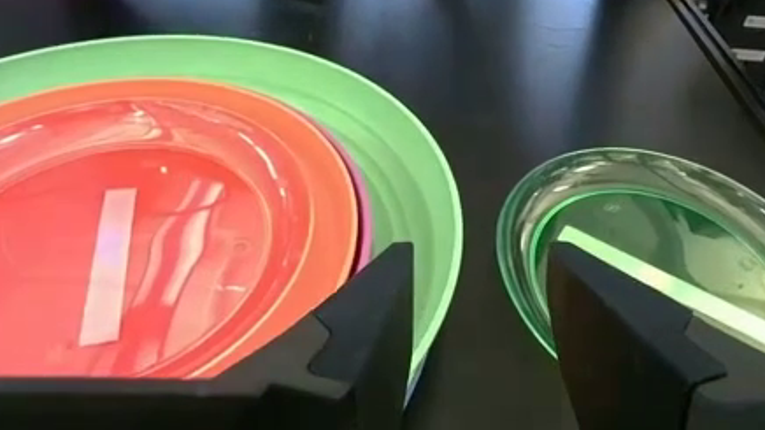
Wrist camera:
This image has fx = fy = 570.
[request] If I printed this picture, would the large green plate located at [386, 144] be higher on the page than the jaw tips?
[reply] yes
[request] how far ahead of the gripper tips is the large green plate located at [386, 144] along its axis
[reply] roughly 16.7 centimeters
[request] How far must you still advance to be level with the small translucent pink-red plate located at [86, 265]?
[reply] roughly 8.3 centimeters
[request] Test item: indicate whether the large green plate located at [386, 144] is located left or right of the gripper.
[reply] left
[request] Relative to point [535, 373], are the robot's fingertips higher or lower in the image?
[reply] higher
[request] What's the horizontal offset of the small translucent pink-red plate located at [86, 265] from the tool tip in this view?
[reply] left 13.3 centimeters
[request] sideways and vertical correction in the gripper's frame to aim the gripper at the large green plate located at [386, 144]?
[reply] left 3.0 centimeters / down 3.0 centimeters
